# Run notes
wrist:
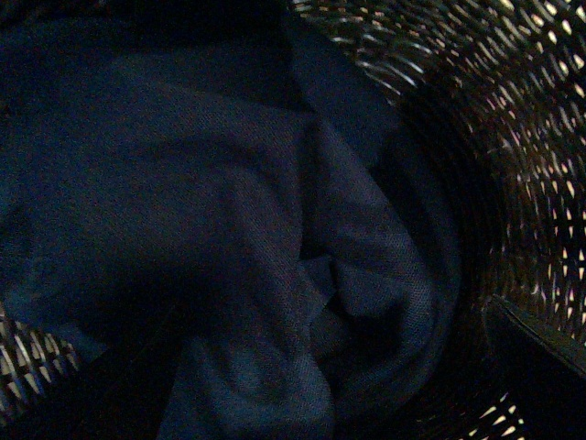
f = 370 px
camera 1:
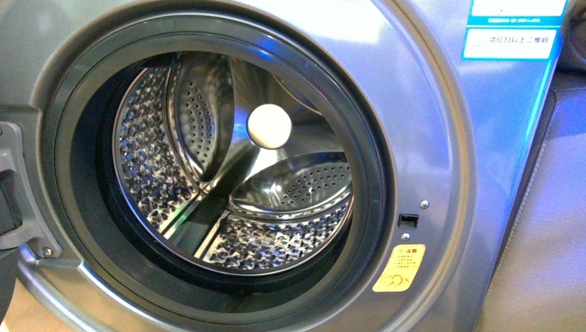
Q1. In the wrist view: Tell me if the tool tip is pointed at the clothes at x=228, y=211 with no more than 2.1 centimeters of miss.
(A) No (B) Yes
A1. (A)

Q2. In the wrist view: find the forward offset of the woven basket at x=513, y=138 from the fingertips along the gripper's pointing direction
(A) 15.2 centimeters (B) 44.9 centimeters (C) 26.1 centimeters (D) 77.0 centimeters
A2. (A)

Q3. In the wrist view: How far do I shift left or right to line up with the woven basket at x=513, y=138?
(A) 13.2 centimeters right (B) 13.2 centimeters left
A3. (A)

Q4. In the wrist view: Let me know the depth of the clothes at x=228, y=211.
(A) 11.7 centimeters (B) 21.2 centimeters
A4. (A)

